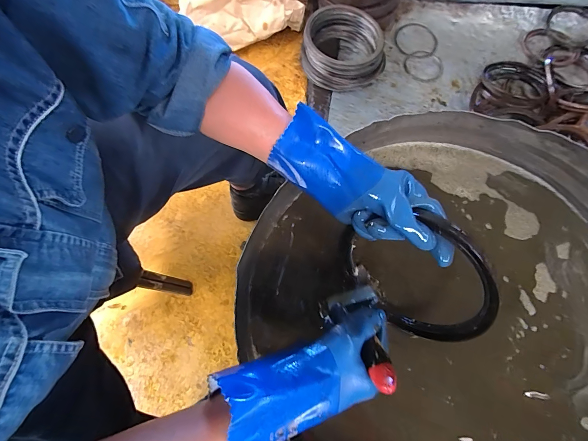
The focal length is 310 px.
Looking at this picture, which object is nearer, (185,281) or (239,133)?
(239,133)

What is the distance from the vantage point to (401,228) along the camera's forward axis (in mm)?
311

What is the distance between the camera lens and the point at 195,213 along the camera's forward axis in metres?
0.816

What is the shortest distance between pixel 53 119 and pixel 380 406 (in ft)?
1.559

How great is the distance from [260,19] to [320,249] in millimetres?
741

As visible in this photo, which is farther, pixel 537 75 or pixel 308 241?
pixel 537 75

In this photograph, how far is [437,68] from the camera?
3.010 feet

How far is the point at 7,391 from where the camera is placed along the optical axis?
0.187m

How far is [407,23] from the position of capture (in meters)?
0.938

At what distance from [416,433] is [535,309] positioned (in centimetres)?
24.6

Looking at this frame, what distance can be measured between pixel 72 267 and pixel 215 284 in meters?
0.530

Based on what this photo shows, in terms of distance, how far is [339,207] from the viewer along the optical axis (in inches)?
13.71

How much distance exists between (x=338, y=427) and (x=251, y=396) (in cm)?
22.0

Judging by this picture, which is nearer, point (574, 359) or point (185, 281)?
point (574, 359)

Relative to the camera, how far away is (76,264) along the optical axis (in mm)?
245

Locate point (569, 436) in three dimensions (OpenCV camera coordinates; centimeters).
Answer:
(35.8, 28.0, 40.1)

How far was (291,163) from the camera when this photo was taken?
339mm

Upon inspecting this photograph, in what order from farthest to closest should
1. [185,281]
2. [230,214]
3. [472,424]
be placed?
[230,214] > [185,281] > [472,424]

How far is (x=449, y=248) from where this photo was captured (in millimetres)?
319

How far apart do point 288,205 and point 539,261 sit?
391mm

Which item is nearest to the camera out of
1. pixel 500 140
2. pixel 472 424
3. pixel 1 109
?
pixel 1 109

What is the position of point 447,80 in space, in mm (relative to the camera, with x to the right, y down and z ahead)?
(456, -416, 915)

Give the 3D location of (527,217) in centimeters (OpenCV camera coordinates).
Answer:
(37.0, -0.5, 49.0)
